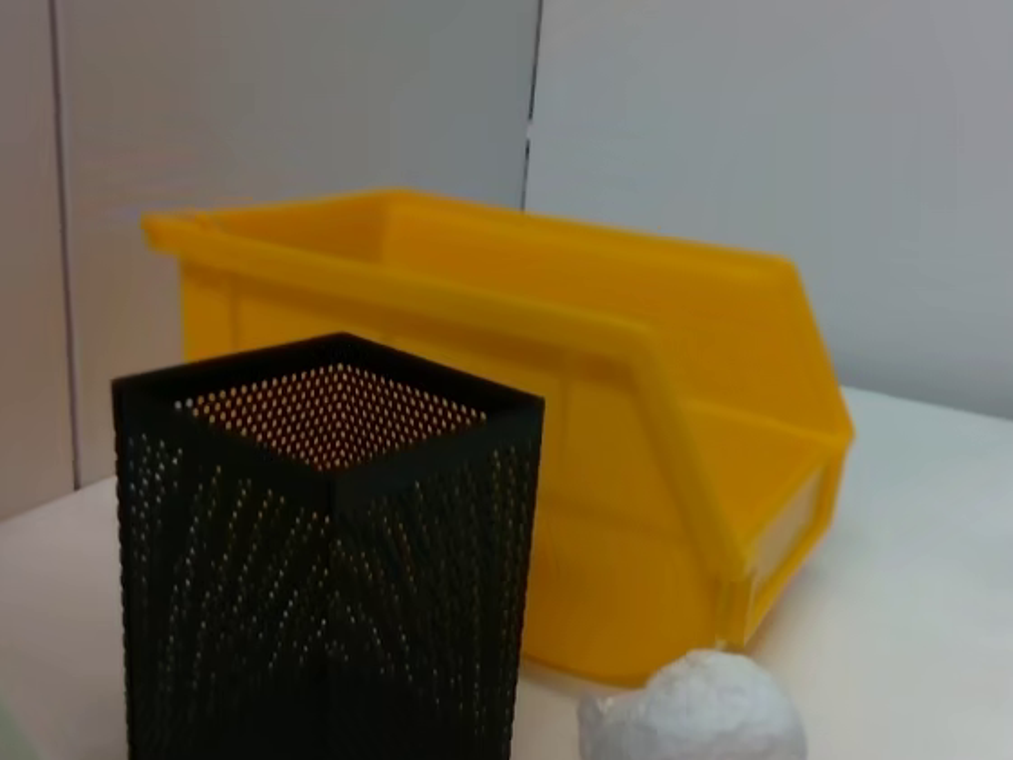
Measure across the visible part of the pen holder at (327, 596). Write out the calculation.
Physical span ~ 9.7 cm
Edges: (121, 599), (526, 599)
Span in the image = 526 - 121 = 405 px
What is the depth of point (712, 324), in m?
0.42
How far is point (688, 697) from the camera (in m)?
0.28
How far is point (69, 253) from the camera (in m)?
0.42
